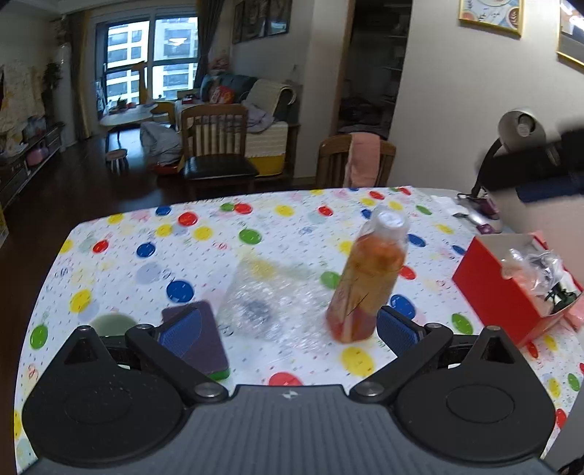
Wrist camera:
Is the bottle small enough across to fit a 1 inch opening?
No.
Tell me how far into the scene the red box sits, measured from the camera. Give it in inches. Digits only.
13.3
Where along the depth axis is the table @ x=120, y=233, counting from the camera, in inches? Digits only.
19.0
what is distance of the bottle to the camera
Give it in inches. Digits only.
11.3
